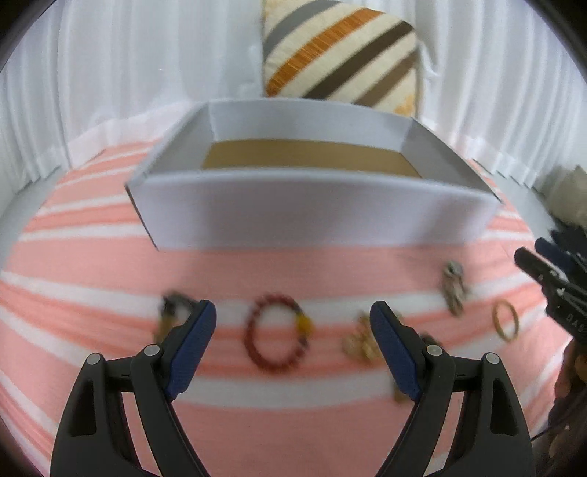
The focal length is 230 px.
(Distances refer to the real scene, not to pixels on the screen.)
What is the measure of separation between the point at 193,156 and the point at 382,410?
0.413 m

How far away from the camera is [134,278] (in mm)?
215

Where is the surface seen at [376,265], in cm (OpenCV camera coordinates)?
(10.0, 2.7, 25.4)

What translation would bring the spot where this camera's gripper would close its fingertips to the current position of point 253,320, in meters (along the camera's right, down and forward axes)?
(-0.035, 0.036, 0.067)

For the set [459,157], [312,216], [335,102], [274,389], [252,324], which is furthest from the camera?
[335,102]

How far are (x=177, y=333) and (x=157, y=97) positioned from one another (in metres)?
0.568

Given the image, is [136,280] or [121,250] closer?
[136,280]

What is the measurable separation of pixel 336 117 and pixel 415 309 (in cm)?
39.9

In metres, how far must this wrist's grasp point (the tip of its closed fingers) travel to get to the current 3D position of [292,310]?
0.086

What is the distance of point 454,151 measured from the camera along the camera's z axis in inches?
12.05

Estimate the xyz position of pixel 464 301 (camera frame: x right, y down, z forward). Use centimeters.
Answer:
(22.2, 7.5, 22.2)

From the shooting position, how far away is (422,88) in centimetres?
41.2

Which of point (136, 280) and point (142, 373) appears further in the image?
point (136, 280)

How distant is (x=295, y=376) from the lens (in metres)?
0.169

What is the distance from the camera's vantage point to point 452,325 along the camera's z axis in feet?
0.661

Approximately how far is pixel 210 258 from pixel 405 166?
435 millimetres

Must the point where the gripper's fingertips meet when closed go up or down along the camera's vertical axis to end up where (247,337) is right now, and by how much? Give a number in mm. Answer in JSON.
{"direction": "down", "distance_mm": 49}

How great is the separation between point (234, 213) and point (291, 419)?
194mm

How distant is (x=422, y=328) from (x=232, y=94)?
55.8 centimetres

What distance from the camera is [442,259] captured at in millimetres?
267

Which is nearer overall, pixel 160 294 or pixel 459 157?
pixel 160 294

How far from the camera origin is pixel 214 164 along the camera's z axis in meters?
0.374

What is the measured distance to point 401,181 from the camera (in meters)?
0.201

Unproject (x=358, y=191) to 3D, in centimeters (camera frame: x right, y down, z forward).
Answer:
(6.3, -4.9, 20.3)

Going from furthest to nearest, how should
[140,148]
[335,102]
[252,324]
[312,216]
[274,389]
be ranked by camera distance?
[140,148]
[335,102]
[312,216]
[252,324]
[274,389]

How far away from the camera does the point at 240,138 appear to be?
44.4 centimetres

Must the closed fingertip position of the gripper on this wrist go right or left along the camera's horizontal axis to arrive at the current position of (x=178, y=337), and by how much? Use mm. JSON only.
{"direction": "left", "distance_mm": 44}
